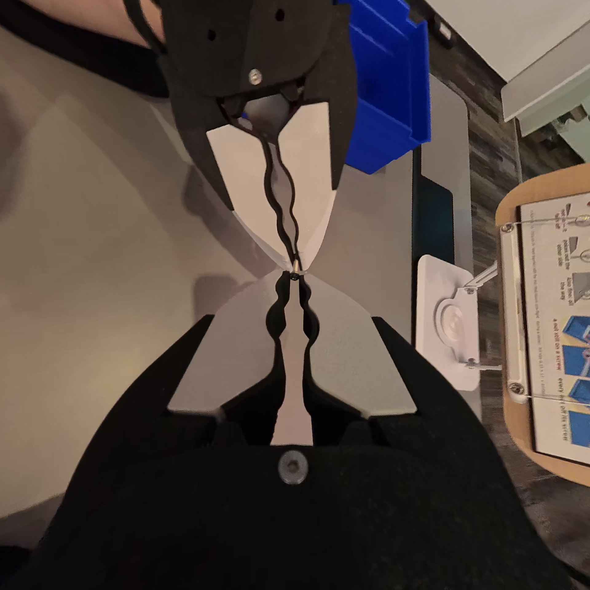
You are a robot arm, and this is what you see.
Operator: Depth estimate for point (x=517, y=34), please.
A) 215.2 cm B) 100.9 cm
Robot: A
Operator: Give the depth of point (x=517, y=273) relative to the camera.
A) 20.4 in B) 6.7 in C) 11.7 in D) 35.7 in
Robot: C
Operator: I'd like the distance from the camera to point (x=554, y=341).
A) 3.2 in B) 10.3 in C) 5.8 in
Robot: B
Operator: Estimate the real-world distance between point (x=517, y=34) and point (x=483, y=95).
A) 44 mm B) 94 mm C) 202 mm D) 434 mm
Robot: D
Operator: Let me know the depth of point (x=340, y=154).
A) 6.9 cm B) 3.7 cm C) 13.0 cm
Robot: C
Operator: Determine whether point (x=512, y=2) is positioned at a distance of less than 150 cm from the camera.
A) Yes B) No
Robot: B
